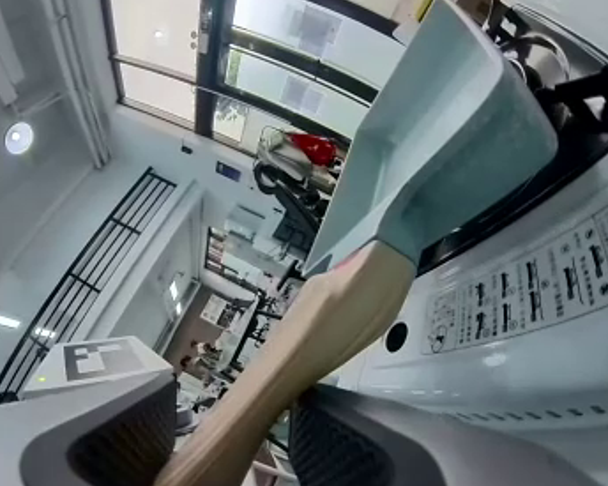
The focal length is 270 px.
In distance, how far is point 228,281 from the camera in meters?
7.02

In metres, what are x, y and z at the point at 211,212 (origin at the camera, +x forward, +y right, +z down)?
(5.330, -1.918, -0.646)

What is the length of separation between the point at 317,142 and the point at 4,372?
5882mm

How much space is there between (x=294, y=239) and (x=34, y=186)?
201.47 inches

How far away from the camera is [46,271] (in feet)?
10.46

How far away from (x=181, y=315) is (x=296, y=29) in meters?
7.01

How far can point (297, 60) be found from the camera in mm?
2799

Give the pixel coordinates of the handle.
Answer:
[285, 368]

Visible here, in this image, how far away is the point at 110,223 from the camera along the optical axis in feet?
12.73

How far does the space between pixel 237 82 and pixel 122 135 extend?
102.15 inches

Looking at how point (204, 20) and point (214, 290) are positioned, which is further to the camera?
point (214, 290)

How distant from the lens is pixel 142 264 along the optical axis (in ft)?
12.69

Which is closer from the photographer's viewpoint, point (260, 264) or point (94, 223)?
point (94, 223)

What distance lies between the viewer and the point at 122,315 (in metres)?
3.52

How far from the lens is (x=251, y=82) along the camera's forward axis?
10.309 ft

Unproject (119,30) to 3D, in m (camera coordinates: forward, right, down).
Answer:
(2.669, -2.463, -3.184)

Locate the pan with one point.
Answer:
(442, 138)

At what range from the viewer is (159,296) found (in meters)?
5.10
